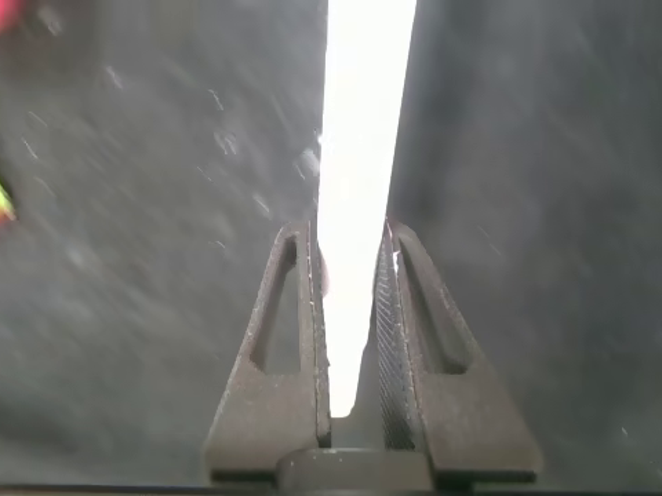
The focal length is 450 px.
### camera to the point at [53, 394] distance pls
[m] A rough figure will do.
approximately 0.21 meters

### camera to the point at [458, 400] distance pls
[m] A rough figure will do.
approximately 0.08 meters

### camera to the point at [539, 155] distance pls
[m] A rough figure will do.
approximately 0.14 meters

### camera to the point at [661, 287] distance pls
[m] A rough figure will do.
approximately 0.15 meters

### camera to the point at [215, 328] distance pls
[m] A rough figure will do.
approximately 0.18 meters

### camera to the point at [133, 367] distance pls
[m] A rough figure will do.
approximately 0.19 meters

